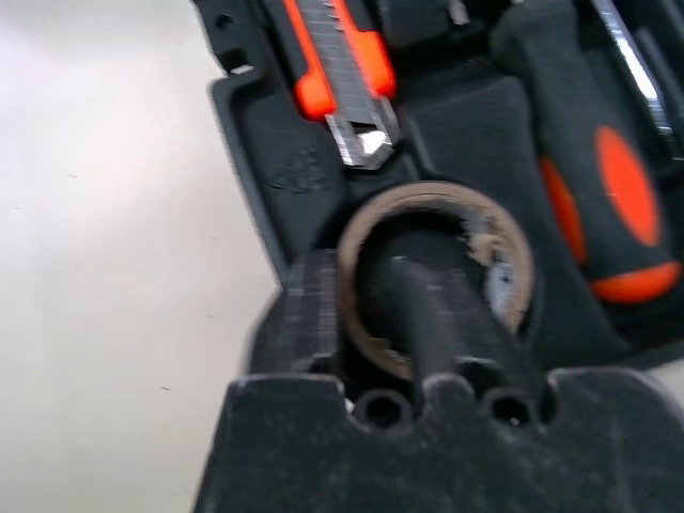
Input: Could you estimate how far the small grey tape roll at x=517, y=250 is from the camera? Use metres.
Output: Somewhere near 0.117 m.
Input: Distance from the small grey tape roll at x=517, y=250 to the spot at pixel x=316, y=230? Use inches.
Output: Close to 2.2 in.
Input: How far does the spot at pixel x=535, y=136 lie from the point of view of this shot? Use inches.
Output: Close to 5.1 in.
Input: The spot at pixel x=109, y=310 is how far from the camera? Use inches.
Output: 5.5 in from the camera.
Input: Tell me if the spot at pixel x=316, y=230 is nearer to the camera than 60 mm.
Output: nope
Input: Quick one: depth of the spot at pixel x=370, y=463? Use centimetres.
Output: About 5.1 cm from the camera.
